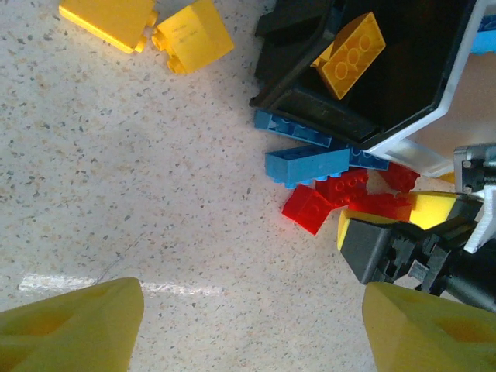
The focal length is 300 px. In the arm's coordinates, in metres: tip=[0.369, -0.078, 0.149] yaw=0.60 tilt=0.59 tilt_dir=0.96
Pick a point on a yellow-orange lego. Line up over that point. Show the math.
Yellow-orange lego: at (359, 43)
Where the gripper would land: (147, 189)
Gap right in the image ≈ 0.164 m
Gap up in the image ≈ 0.102 m
Image right, in the arm's axes = (cos(yaw), sin(yaw)) = (cos(0.60), sin(0.60)) = (0.825, 0.565)
Image up, in the arm's axes = (-sin(yaw), cos(yaw)) = (-0.565, 0.825)
Move = gap right × image right + gap up × image up = 0.164 × (0.825, 0.565) + 0.102 × (-0.565, 0.825) = (0.078, 0.177) m
New position = tip + move = (0.369, -0.078) + (0.078, 0.177) = (0.447, 0.099) m
Distance to move = √(0.078² + 0.177²) = 0.193 m
Lined up already (within 0.02 m)? 0.193 ≥ 0.02, so no
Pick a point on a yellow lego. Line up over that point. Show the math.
Yellow lego: at (194, 36)
Where the gripper would land: (147, 189)
Gap right in the image ≈ 0.028 m
Gap up in the image ≈ 0.095 m
Image right, in the arm's axes = (cos(yaw), sin(yaw)) = (cos(0.60), sin(0.60)) = (0.825, 0.565)
Image up, in the arm's axes = (-sin(yaw), cos(yaw)) = (-0.565, 0.825)
Move = gap right × image right + gap up × image up = 0.028 × (0.825, 0.565) + 0.095 × (-0.565, 0.825) = (-0.031, 0.094) m
New position = tip + move = (0.369, -0.078) + (-0.031, 0.094) = (0.338, 0.016) m
Distance to move = √((-0.031)² + 0.094²) = 0.099 m
Lined up already (within 0.02 m)? 0.099 ≥ 0.02, so no
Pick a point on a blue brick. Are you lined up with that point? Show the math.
Blue brick: at (267, 122)
Where the gripper would land: (147, 189)
Gap right in the image ≈ 0.082 m
Gap up in the image ≈ 0.044 m
Image right, in the arm's axes = (cos(yaw), sin(yaw)) = (cos(0.60), sin(0.60)) = (0.825, 0.565)
Image up, in the arm's axes = (-sin(yaw), cos(yaw)) = (-0.565, 0.825)
Move = gap right × image right + gap up × image up = 0.082 × (0.825, 0.565) + 0.044 × (-0.565, 0.825) = (0.043, 0.083) m
New position = tip + move = (0.369, -0.078) + (0.043, 0.083) = (0.412, 0.005) m
Distance to move = √(0.043² + 0.083²) = 0.093 m
Lined up (within 0.02 m)? 0.093 ≥ 0.02, so no
